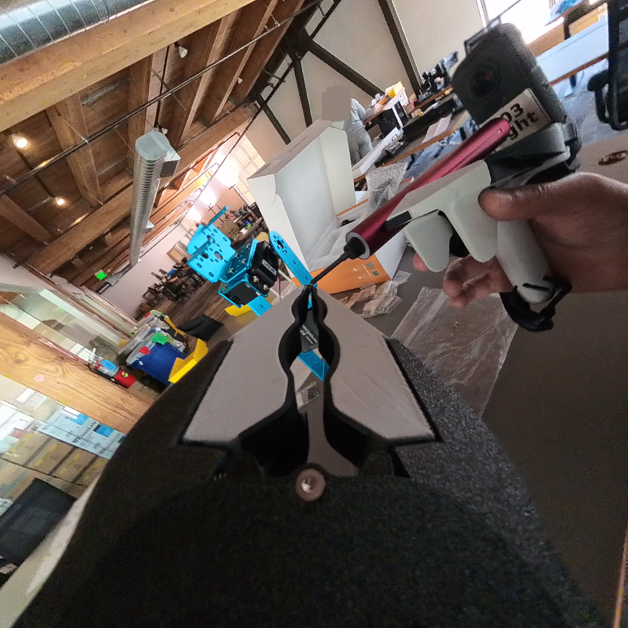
As the crow flies, the spot at (614, 225) to the open white box seen at (306, 190) is 68 cm.
The image puts the screwdriver seen at (381, 228) at a depth of 16 cm.
The difference in camera distance, the open white box seen at (306, 190) minus the spot at (614, 225), is 57 cm.
The spot at (82, 158) has a depth from the camera of 389 cm.
In terms of distance to the camera, between the spot at (448, 354) and the spot at (93, 475) the larger belongs to the spot at (93, 475).
